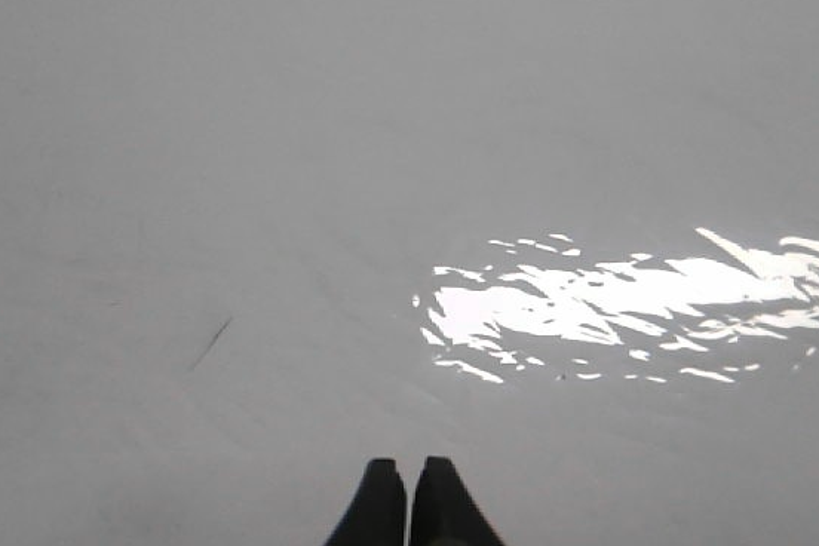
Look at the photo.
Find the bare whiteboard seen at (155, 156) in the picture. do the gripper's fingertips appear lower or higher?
Lower
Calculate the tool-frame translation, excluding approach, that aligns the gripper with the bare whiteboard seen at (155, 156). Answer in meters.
Left by 0.073 meters, up by 0.036 meters
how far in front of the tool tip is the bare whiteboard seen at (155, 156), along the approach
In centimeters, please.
About 12.3 centimeters
